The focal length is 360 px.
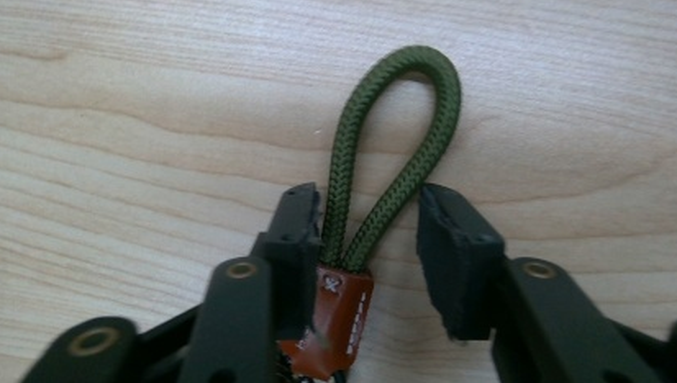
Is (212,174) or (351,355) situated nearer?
(351,355)

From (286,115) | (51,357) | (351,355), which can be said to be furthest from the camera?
(286,115)

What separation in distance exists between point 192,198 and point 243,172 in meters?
0.020

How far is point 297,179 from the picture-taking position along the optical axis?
11.2 centimetres

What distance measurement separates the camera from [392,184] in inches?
4.06

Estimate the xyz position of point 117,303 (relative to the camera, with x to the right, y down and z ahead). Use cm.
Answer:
(-8.1, 4.1, 12.9)

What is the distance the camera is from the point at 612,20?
9.3 cm

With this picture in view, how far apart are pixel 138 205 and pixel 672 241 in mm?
165

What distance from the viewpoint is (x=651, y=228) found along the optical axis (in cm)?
10.0

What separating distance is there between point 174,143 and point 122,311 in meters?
0.067

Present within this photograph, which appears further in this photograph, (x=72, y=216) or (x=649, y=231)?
(x=72, y=216)

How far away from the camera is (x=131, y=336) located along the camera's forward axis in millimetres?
56

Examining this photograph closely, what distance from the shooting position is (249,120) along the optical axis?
0.111m

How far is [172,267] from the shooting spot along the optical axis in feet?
0.406

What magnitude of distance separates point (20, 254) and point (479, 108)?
16.7cm

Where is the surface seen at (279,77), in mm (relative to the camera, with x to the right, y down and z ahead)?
(-18, -34, 107)

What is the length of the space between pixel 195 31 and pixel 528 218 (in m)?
0.115

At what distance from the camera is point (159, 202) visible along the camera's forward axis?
0.120 metres

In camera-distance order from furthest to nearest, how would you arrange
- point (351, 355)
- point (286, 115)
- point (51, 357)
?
1. point (286, 115)
2. point (351, 355)
3. point (51, 357)

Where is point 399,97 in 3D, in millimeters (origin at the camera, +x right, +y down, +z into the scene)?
(18, -27, 104)

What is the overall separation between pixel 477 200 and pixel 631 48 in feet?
0.183

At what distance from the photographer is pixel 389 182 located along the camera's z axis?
0.355 feet

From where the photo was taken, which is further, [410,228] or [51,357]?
[410,228]
